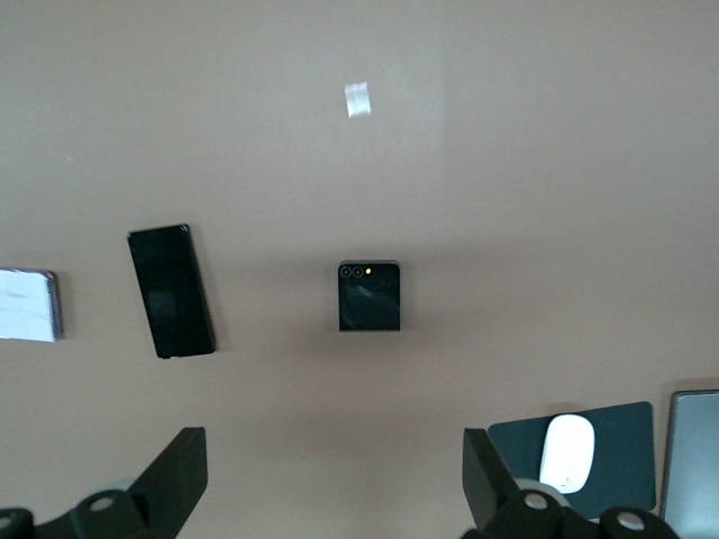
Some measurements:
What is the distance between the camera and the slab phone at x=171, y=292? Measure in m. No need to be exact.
~0.51 metres.

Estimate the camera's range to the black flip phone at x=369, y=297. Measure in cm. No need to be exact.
~50 centimetres.

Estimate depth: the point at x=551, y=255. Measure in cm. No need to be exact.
~50 centimetres.

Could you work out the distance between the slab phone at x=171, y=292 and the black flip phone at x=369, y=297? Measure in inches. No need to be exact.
~9 inches.

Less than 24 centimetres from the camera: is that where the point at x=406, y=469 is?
No.

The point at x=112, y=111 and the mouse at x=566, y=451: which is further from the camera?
The mouse at x=566, y=451.

